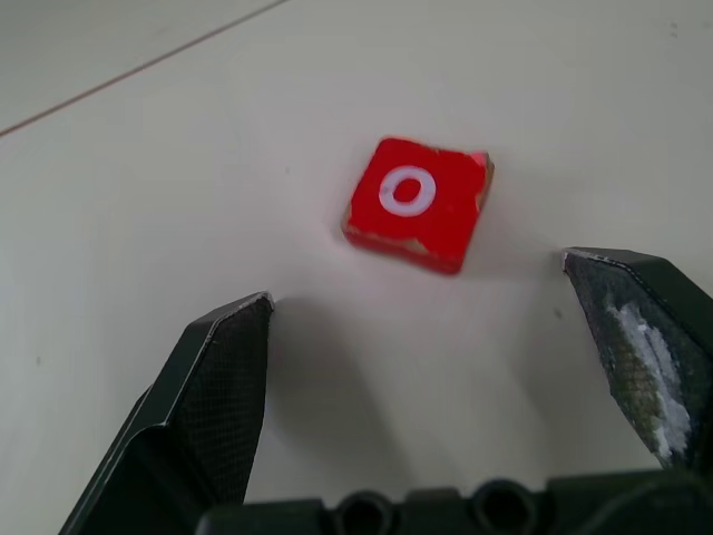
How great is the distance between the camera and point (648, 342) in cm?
7.0

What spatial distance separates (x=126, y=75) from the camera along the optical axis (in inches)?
6.60

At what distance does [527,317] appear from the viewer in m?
0.099

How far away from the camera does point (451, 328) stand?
10.2cm

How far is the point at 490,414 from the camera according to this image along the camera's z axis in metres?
0.092

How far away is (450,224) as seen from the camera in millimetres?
101

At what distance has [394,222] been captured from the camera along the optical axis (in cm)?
10.4

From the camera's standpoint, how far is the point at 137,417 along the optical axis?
61 mm

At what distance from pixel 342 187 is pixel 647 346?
80mm

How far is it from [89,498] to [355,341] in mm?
62

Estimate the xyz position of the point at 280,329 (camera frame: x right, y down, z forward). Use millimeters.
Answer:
(-17, 15, 108)

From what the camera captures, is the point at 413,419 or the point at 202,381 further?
the point at 413,419

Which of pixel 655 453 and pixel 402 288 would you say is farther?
pixel 402 288

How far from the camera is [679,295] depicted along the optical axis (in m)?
0.066

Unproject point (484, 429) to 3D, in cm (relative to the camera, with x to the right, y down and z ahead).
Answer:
(2.8, 3.4, 9.1)

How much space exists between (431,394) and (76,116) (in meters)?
0.163

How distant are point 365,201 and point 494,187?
1.38 inches

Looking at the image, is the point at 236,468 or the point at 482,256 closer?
the point at 236,468

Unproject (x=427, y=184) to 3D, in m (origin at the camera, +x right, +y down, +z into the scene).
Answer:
(0.018, -0.020, 0.105)

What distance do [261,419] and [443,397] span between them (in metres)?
0.039
